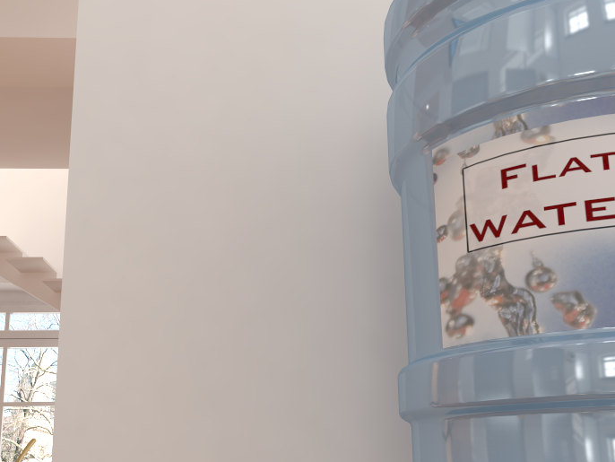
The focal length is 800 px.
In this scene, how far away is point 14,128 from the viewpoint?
18.6ft

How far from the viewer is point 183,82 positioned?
1025mm

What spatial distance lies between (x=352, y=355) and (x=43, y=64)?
11.4ft

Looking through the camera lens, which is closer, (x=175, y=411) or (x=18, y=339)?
(x=175, y=411)

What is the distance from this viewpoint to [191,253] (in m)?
0.96

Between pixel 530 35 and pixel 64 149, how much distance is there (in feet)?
19.1

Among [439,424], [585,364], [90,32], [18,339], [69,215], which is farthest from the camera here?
[18,339]

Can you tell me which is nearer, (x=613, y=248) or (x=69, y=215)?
(x=613, y=248)

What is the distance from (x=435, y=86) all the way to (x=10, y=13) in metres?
3.56

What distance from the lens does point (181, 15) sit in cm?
105

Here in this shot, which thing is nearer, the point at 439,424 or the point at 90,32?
the point at 439,424

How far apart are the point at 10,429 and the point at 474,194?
9373mm

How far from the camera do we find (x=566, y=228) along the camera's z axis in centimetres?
56

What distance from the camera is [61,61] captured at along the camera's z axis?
3.95 meters

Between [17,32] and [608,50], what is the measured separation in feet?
11.8

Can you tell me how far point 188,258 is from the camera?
0.96 metres

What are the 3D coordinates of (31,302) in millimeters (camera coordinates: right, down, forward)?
(-2674, 696, 7665)

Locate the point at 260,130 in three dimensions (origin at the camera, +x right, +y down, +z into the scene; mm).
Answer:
(-60, -126, 1011)

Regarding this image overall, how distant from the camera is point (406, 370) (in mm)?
659

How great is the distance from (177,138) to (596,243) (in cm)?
59

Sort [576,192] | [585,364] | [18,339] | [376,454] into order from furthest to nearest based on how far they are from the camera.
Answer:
[18,339], [376,454], [576,192], [585,364]

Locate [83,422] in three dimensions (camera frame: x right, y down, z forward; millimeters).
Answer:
(-256, 218, 897)

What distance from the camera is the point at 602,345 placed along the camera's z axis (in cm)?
52
